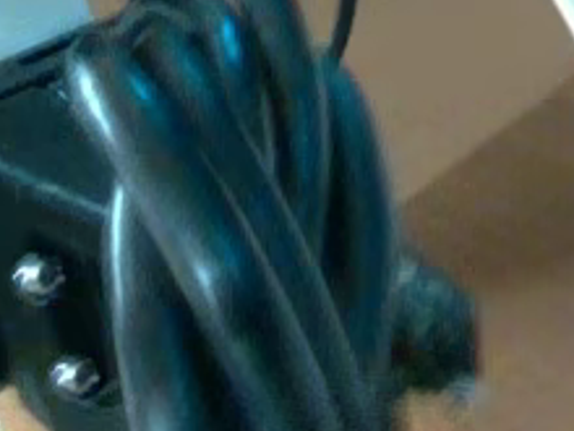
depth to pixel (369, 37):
0.980 m.
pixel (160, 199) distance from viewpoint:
0.066 m.
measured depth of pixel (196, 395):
0.067 m.
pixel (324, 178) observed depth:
0.087 m.
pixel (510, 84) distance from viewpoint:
1.041 m.
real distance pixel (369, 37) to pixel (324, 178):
0.918 m.
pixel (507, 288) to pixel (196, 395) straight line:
0.749 m.
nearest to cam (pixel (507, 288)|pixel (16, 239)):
Pixel (16, 239).
